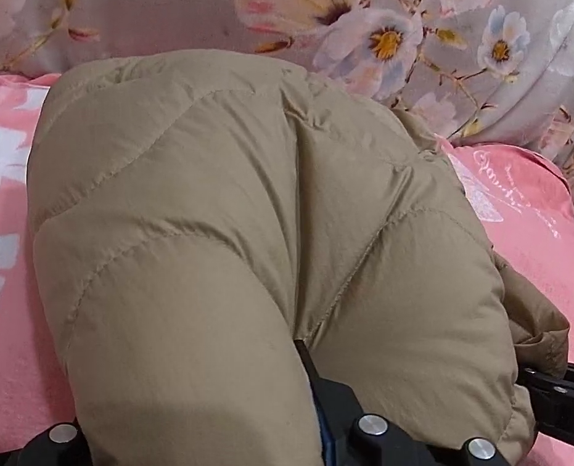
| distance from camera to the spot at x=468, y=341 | 5 inches |
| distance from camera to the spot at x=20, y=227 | 9 inches |
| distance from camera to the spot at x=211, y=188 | 4 inches |
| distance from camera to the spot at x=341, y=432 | 3 inches |
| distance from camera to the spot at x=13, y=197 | 10 inches |
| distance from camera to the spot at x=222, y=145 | 5 inches |
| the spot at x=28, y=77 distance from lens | 16 inches |
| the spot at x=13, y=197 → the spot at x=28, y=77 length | 12 inches |
